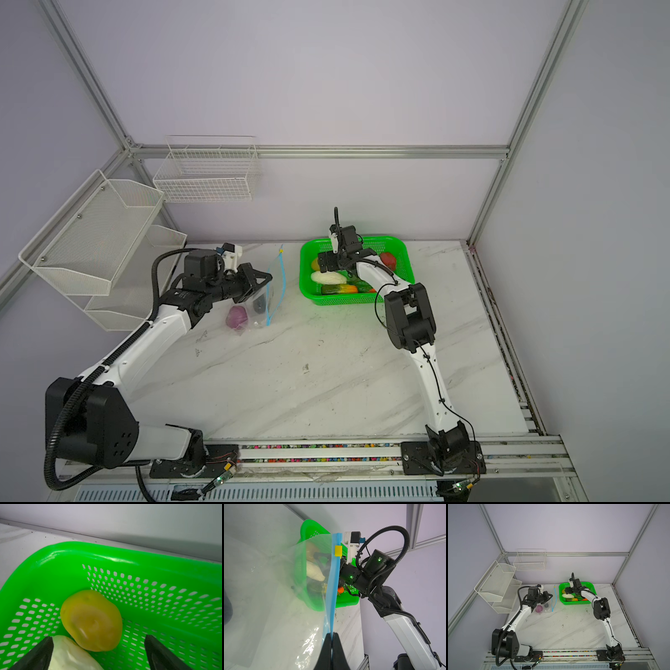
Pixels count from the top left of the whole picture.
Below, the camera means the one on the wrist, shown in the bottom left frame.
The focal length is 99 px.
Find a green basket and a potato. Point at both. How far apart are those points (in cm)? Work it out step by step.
Green basket: pixel (156, 560), depth ~ 7.9 cm
Potato: pixel (91, 619), depth ~ 11.5 cm
Offset in the image plane ~ 7.9 cm
Depth offset = 11.5 - 7.9 = 3.6 cm
Straight-line distance = sqrt(offset in the image plane**2 + depth offset**2) = sqrt(7.9**2 + 3.6**2) = 8.7 cm
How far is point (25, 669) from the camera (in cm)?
6.3
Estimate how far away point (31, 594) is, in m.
0.12
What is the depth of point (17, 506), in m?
0.27
